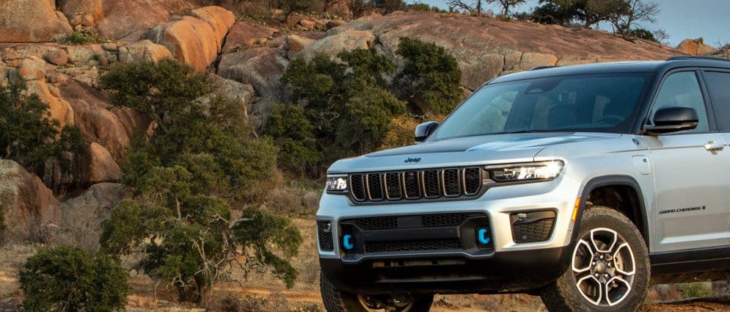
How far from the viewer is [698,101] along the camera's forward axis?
860 centimetres

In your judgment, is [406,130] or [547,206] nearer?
[547,206]

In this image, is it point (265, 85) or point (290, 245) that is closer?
point (290, 245)

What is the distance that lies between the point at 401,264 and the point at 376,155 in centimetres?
84

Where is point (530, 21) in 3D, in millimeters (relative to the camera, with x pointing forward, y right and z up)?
(58259, 8400, 6829)

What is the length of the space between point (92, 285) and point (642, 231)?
50.0 feet

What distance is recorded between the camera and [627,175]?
7.56m

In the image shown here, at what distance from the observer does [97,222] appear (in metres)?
34.0

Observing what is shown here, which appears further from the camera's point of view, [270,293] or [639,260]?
[270,293]

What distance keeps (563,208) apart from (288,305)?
59.5 feet

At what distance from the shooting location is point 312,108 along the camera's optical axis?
45.9 meters

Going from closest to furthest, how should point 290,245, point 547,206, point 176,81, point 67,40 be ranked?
1. point 547,206
2. point 290,245
3. point 176,81
4. point 67,40

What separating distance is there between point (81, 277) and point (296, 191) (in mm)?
18189

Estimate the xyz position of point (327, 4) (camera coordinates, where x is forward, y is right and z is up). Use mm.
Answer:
(67838, -2214, 8986)

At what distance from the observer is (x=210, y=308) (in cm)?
2412

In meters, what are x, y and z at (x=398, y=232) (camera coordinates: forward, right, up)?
(7.16, 0.21, -0.48)

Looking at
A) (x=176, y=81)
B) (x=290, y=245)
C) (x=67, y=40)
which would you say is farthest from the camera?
(x=67, y=40)

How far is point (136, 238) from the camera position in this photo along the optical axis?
80.8ft

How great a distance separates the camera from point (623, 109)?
807cm

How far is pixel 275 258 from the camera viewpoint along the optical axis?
24589mm

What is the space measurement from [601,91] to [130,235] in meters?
17.7

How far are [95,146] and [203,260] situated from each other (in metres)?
17.8

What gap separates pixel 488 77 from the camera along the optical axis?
47.3m
